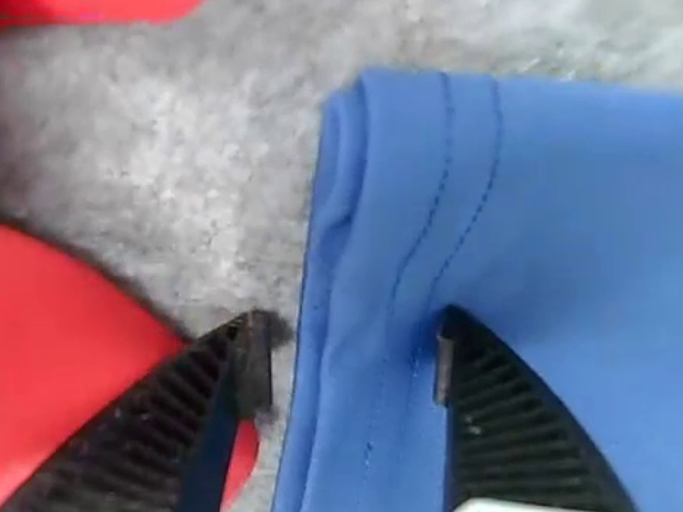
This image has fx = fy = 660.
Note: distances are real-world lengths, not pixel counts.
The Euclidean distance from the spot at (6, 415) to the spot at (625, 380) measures 10.4 centimetres.
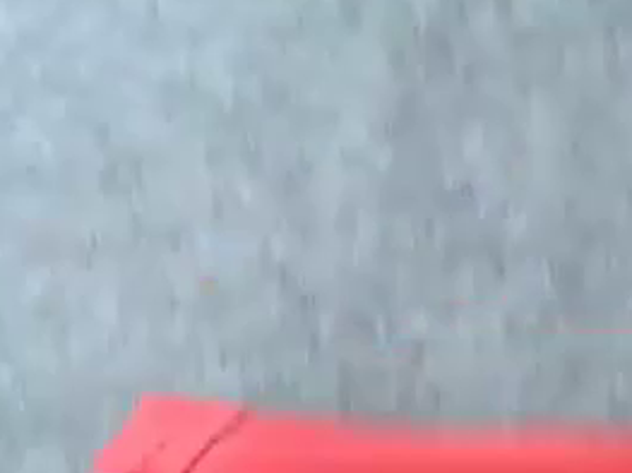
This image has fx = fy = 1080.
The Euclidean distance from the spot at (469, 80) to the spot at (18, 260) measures 12.5 centimetres.
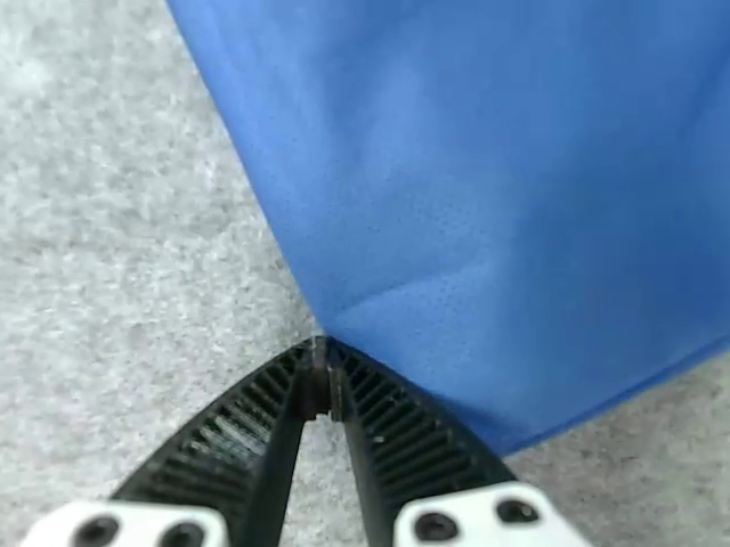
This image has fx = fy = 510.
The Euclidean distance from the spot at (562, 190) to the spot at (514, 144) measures 1.5 centimetres.
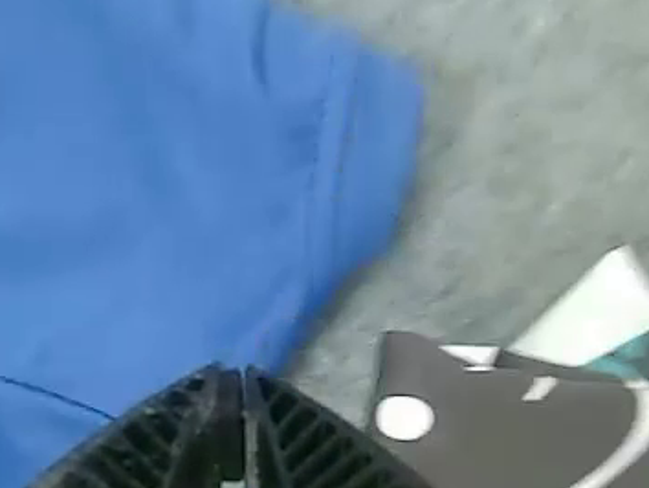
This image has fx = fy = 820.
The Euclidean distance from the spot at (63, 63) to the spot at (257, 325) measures 8.2 centimetres.
